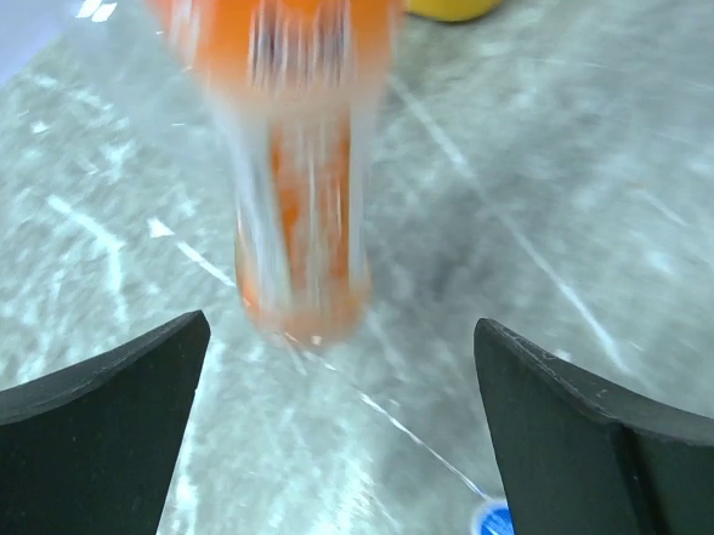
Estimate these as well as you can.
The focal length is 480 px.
Input: How far from the camera would you say pixel <387, 291> is?
Output: Roughly 300 mm.
Input: Which is more close to camera, pixel <51, 292> or pixel <577, 231>?
Output: Pixel <577, 231> is nearer the lens.
Input: Find the depth of pixel <421, 459>.
Output: The depth is 259 mm.
Input: Work out how far pixel <4, 277> is from the camera's viewpoint.
Output: 385 mm, roughly.
Input: Estimate depth: pixel <661, 123>.
Output: The camera is 296 mm from pixel <661, 123>.
Input: how far away is pixel <436, 420> from the camera in this shot
Output: It's roughly 265 mm from the lens.
